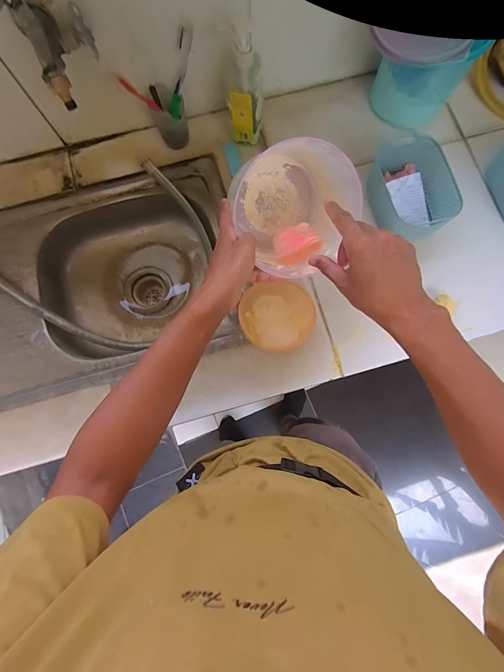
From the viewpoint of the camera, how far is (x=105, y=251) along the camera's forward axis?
0.714m

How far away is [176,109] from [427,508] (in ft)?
4.931

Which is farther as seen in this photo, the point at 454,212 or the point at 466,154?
the point at 466,154

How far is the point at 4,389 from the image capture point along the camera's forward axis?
0.568m

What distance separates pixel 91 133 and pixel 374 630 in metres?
0.831

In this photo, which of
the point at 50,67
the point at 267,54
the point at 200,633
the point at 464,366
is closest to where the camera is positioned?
the point at 200,633

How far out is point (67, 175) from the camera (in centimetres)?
63.8

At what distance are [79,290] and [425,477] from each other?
1.376 metres

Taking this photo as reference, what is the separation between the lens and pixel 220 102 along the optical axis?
64.6 cm

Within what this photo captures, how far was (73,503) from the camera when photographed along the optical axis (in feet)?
0.920

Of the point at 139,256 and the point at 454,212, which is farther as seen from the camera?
the point at 139,256

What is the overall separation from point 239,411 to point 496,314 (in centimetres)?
96.2

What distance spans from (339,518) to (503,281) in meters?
0.520

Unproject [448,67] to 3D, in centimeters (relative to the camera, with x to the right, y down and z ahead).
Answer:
(33.4, -45.7, 53.8)

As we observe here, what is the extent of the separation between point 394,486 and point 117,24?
1.634 m

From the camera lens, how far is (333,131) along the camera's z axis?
667mm

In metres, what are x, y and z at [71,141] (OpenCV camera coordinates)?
(-0.364, -0.393, 0.638)

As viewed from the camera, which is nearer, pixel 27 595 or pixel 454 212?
pixel 27 595

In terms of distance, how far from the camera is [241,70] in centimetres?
52.2

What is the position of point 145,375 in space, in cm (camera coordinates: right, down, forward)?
(-11.2, 4.2, 33.3)

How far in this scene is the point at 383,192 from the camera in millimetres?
547

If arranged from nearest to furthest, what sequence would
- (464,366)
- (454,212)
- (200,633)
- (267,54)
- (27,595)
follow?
(200,633)
(27,595)
(464,366)
(454,212)
(267,54)

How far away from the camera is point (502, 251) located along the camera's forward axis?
0.580 m
